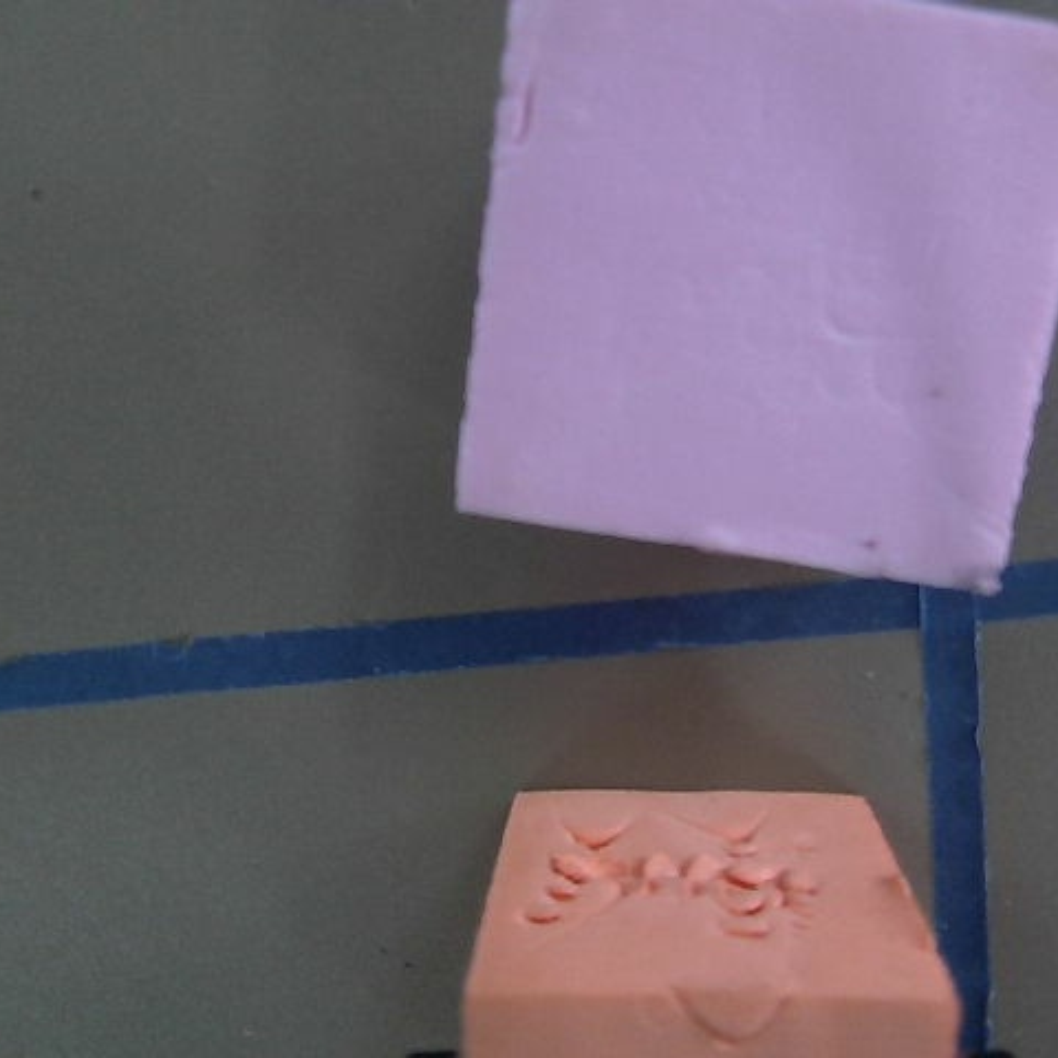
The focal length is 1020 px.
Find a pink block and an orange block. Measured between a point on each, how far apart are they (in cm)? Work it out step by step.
Pink block: pixel (779, 289), depth ≈ 10.8 cm
Orange block: pixel (713, 929), depth ≈ 12.8 cm
Offset across the image ≈ 7.5 cm
Depth offset = 12.8 − 10.8 = 2.0 cm
Distance = √(offset across the image² + depth offset²) = √(7.5² + 2.0²) = 7.8 cm
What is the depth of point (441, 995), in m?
0.19
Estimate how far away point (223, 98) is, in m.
0.16
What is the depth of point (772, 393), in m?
0.11
